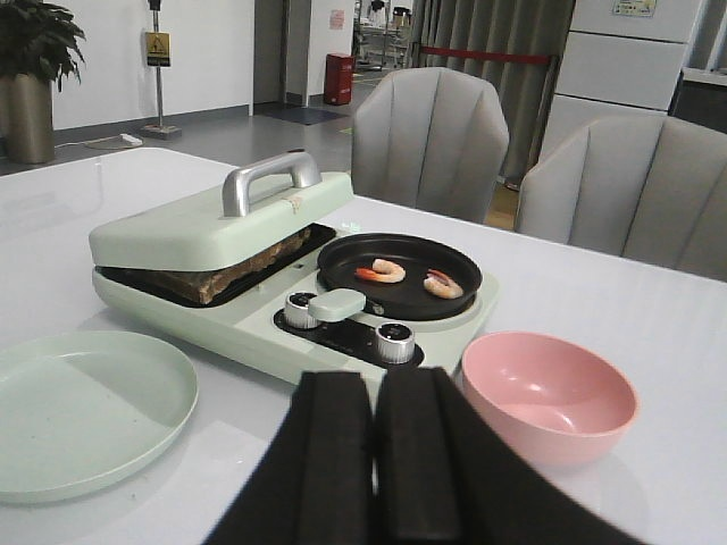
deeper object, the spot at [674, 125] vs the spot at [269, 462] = the spot at [674, 125]
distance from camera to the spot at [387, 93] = 1784 mm
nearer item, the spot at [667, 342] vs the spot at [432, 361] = the spot at [432, 361]
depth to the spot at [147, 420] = 426 mm
